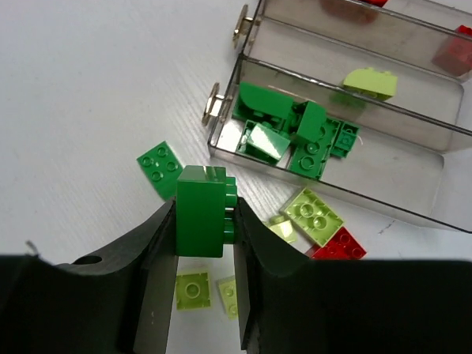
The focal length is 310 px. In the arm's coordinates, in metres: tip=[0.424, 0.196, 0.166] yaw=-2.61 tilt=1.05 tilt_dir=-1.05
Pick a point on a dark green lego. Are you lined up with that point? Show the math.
Dark green lego: at (161, 167)
Going straight down, the gripper lands at: (207, 204)
Gap right in the image ≈ -0.045 m
Gap up in the image ≈ 0.040 m
Image right, in the arm's axes = (cos(yaw), sin(yaw)) = (cos(-2.61), sin(-2.61)) = (-0.862, -0.507)
Image up, in the arm's axes = (-sin(yaw), cos(yaw)) = (0.507, -0.862)
Move = gap right × image right + gap up × image up = -0.045 × (-0.862, -0.507) + 0.040 × (0.507, -0.862) = (0.059, -0.012) m
Goal = tip + move = (0.424, 0.196) + (0.059, -0.012) = (0.483, 0.184) m
Distance to move = √(0.059² + (-0.012)²) = 0.060 m
Lined up (within 0.02 m)? 0.060 ≥ 0.02, so no
